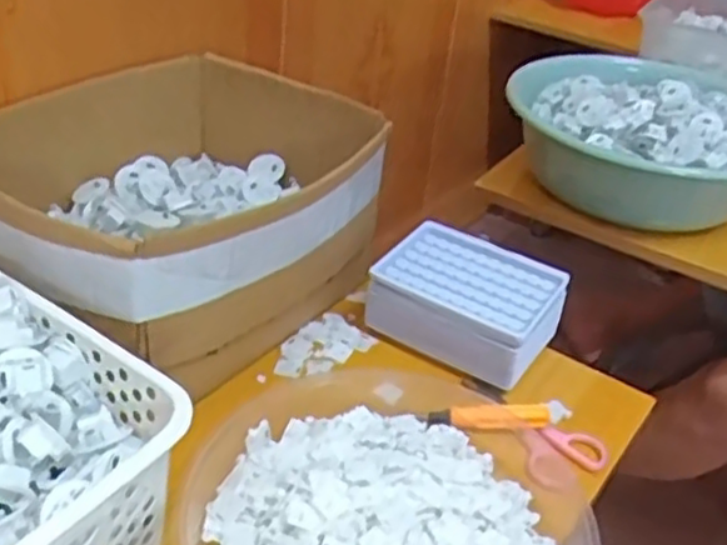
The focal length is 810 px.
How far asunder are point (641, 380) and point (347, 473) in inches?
41.78

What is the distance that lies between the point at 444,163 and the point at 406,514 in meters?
1.018

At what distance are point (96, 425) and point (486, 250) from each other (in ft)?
1.170

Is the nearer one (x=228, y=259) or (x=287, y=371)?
(x=228, y=259)

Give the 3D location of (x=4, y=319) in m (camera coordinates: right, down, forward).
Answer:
(-0.203, 0.027, 0.454)

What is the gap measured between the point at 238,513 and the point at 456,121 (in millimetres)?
1037

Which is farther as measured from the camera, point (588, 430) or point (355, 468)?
point (588, 430)

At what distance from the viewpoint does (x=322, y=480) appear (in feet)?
1.609

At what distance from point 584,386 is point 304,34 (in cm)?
65.5

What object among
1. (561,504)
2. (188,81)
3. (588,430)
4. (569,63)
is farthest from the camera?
(569,63)

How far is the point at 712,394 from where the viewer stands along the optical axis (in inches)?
33.41

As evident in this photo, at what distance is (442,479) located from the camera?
0.510 meters

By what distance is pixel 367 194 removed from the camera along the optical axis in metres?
0.651

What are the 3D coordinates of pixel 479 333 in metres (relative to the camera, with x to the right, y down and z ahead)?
(0.086, 0.045, 0.603)

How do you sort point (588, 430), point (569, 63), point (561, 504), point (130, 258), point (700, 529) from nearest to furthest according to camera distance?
point (130, 258), point (561, 504), point (588, 430), point (569, 63), point (700, 529)

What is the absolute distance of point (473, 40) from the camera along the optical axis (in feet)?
4.343

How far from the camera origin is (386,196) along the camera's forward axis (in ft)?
4.734

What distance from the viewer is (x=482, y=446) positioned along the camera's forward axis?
1.863 ft

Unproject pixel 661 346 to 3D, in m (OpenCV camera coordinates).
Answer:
(0.496, 0.124, 1.371)

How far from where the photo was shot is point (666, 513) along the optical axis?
1.141 m

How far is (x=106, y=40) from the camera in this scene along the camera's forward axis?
785 mm

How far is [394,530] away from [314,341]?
0.634 feet

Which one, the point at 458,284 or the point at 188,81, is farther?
the point at 188,81
